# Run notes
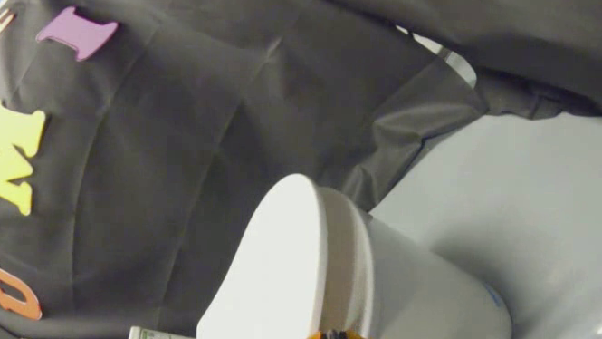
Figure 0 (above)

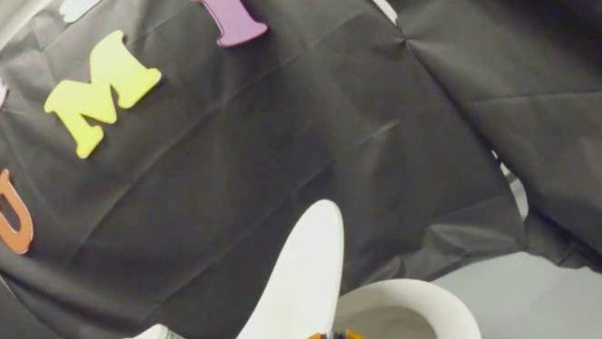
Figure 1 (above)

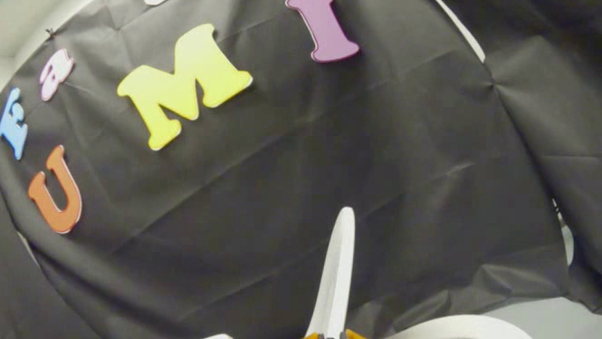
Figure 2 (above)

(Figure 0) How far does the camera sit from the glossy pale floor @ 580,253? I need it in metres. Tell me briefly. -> 0.291m, roughly.
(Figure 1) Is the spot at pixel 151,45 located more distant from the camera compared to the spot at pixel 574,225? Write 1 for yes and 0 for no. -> 1
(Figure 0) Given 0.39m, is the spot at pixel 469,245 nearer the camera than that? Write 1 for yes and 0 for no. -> 0
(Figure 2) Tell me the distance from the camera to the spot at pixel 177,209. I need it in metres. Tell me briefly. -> I'd say 0.913m.
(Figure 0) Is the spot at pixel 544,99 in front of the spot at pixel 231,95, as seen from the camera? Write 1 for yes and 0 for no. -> 1
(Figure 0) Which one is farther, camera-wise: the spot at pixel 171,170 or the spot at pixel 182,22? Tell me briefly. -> The spot at pixel 171,170 is the farther one.
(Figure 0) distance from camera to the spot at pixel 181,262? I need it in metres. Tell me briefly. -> The spot at pixel 181,262 sits about 0.971m away.
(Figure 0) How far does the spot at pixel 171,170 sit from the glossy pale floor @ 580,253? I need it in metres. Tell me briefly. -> Approximately 1.068m.
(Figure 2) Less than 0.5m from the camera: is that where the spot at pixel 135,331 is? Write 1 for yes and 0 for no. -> 0
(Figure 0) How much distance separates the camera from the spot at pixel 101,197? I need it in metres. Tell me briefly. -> Roughly 0.805m.
